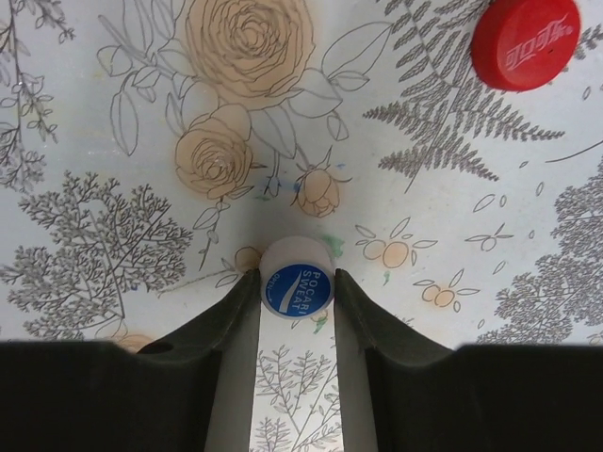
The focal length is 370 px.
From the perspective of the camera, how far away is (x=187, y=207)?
136mm

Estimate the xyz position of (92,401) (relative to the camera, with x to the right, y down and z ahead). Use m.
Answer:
(-0.018, 0.015, 0.031)

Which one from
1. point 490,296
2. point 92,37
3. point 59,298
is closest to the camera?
point 92,37

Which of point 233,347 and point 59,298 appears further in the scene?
point 59,298

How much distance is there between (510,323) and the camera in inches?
7.19

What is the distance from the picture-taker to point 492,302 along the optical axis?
0.175 meters

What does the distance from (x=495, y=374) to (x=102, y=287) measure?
15.1 centimetres

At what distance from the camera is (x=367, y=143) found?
13.2cm

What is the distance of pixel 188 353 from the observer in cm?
6.8

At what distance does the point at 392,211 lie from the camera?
146 millimetres

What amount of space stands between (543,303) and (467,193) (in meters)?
0.080

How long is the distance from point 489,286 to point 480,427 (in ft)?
0.517

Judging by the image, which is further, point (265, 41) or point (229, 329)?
point (265, 41)

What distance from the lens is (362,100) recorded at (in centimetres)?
12.5

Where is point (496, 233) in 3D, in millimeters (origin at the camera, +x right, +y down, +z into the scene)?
(83, 1, 156)

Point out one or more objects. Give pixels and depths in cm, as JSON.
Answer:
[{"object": "flower-printed tablecloth", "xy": [113, 188], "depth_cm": 12.9}]

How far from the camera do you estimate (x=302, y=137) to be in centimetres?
12.8

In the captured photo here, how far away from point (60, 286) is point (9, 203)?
1.44 inches
